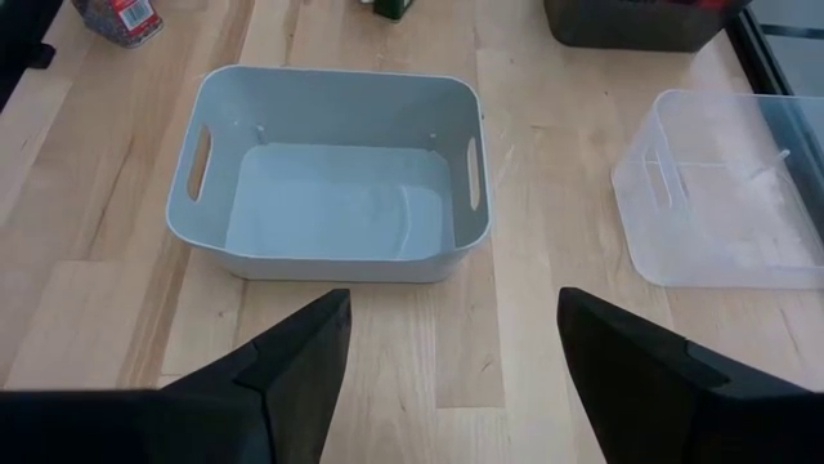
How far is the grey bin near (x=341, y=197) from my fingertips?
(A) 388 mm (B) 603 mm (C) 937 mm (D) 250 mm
D
